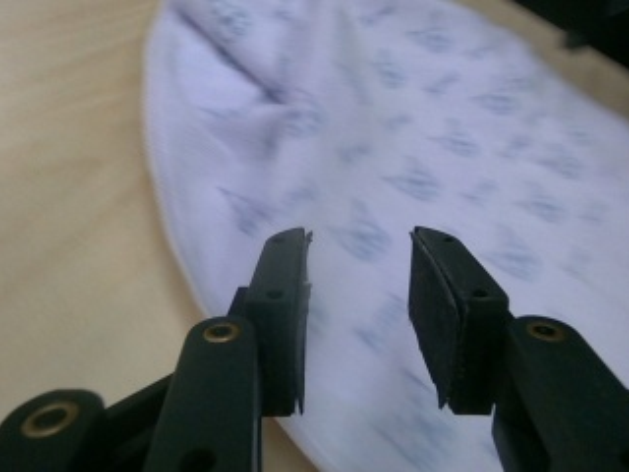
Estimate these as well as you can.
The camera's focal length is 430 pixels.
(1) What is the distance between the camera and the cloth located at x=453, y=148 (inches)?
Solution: ~9.8 inches.
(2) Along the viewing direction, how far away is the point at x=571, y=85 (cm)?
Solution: ~36.3 centimeters.
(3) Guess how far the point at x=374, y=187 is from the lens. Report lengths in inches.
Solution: ~7.9 inches.
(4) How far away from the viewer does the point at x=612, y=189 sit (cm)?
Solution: ~28.0 centimeters.
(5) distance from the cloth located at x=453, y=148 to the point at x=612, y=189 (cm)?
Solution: ~12.3 centimeters.
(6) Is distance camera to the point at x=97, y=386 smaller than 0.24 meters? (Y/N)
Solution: Y.
